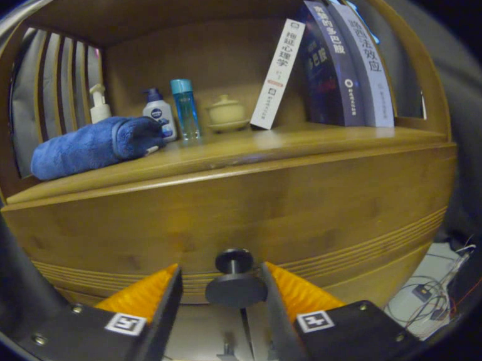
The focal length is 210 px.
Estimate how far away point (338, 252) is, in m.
0.145
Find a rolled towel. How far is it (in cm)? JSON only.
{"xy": [93, 144], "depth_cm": 18.1}
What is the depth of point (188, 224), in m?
0.135
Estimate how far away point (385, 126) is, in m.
0.196
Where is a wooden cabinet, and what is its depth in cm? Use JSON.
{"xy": [224, 207], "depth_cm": 13.2}
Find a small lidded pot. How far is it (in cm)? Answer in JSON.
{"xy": [225, 113], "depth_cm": 33.9}
